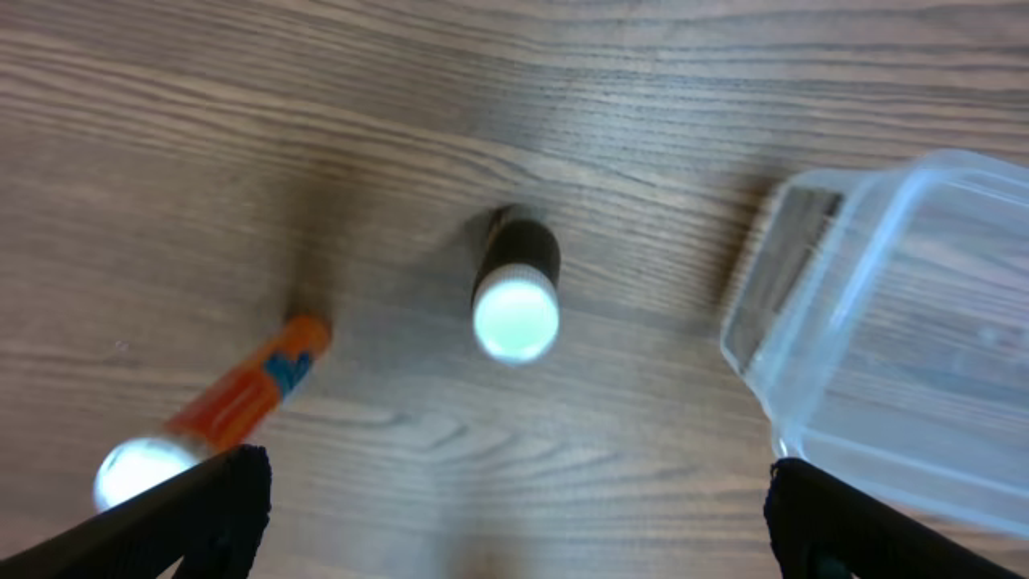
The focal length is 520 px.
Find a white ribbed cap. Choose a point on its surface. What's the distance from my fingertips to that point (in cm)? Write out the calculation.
Where the fingertips would meet: at (511, 476), depth ≈ 9.5 cm
White ribbed cap: at (516, 314), depth ≈ 17.5 cm
Ahead = object depth − fingertip depth = 17.5 − 9.5 = 8.0 cm
Right of the fingertips ≈ 0.1 cm
Down from the fingertips ≈ -2.6 cm
Distance = √(ahead² + right² + down²) = √(8.0² + 0.1² + (-2.6)²) = 8.4 cm
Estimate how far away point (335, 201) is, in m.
0.272
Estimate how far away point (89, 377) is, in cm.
29.7
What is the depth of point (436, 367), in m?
0.298
